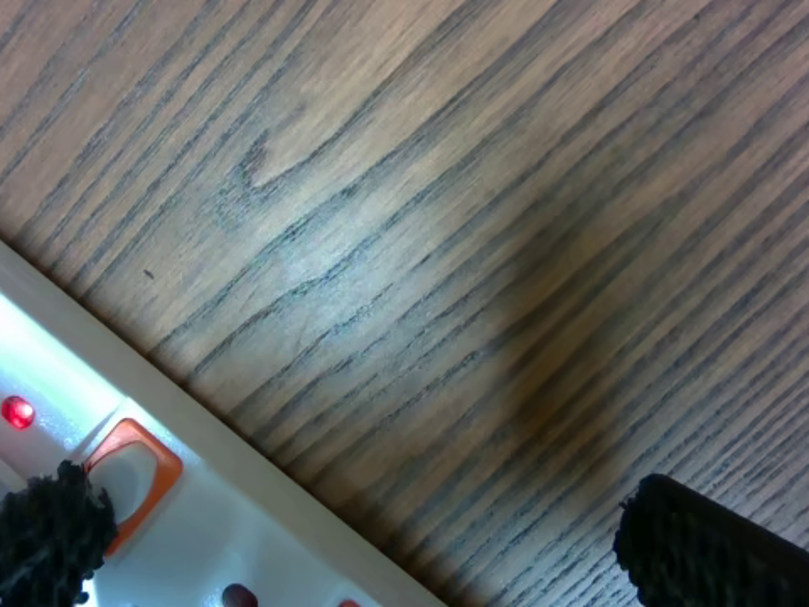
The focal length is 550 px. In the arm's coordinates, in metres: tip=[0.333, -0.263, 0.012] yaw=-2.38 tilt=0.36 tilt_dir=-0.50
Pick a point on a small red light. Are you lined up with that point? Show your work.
Small red light: pixel (17, 412)
Going straight down, the gripper lands at: (383, 453)
Gap right in the image ≈ -0.067 m
Gap up in the image ≈ 0.013 m
Image right, in the arm's axes = (cos(yaw), sin(yaw)) = (cos(-2.38), sin(-2.38)) = (-0.724, -0.690)
Image up, in the arm's axes = (-sin(yaw), cos(yaw)) = (0.690, -0.724)
Move = gap right · image right + gap up · image up = -0.067 · (-0.724, -0.690) + 0.013 · (0.690, -0.724) = (0.057, 0.037) m
Target = tip + move = (0.333, -0.263) + (0.057, 0.037) = (0.390, -0.226) m
Distance to move = √(0.057² + 0.037²) = 0.068 m
Lined up (within 0.02 m)? 0.068 ≥ 0.02, so no
